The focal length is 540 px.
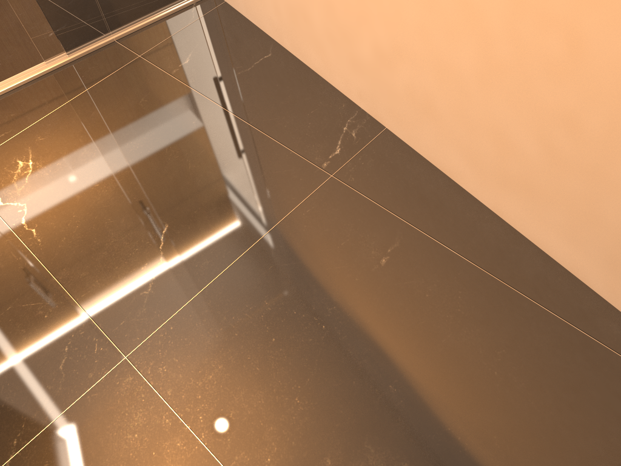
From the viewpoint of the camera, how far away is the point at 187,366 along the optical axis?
171 cm

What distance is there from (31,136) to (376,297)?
178 cm

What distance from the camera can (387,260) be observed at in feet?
6.09

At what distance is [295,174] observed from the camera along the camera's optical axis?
2.14m

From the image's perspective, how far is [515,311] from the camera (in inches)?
66.5

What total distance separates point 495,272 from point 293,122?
1060 millimetres

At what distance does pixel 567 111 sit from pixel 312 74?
1.34m

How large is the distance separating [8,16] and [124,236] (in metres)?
1.98

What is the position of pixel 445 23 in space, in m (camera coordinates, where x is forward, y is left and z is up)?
(1.61, -0.40, 0.62)

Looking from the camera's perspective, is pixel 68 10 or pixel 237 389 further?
pixel 68 10

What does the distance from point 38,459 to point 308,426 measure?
0.81 metres

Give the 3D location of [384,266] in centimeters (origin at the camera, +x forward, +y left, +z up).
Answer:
(184, -25, -12)

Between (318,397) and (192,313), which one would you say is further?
(192,313)

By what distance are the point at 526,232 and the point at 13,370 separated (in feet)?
5.81

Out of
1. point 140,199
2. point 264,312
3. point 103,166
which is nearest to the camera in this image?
point 264,312

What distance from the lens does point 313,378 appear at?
1638mm

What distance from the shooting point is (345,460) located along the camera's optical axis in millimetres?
1488

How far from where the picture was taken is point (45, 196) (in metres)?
2.23

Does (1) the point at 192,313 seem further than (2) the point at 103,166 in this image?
No

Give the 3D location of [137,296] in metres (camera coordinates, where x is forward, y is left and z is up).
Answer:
(1.89, 0.61, -0.22)

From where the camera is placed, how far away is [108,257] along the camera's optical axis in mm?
2005

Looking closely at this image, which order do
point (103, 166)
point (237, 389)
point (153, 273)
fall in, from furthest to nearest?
1. point (103, 166)
2. point (153, 273)
3. point (237, 389)

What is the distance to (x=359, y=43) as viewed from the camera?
206cm
